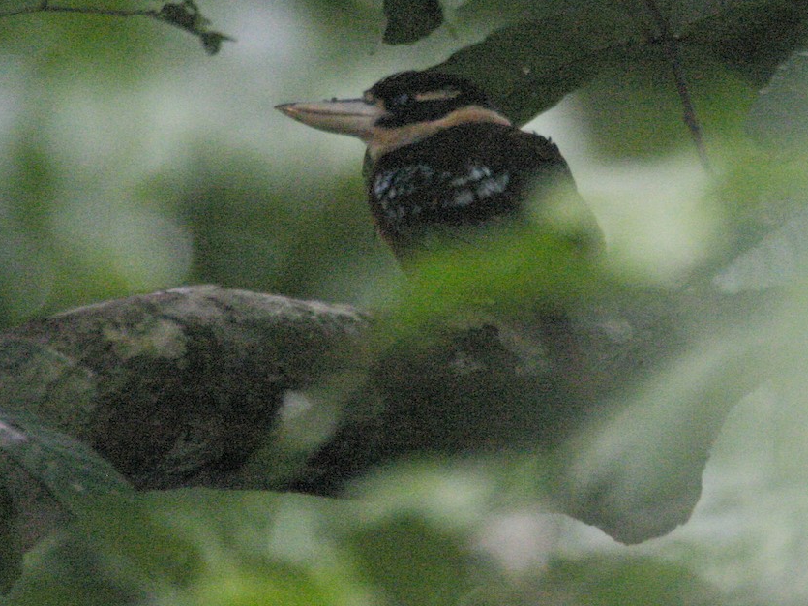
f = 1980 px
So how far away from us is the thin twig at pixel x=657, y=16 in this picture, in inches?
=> 31.5 inches
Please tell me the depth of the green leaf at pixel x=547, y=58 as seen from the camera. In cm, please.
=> 84.5 centimetres
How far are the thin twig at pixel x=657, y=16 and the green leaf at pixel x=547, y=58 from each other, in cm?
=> 6.3 centimetres
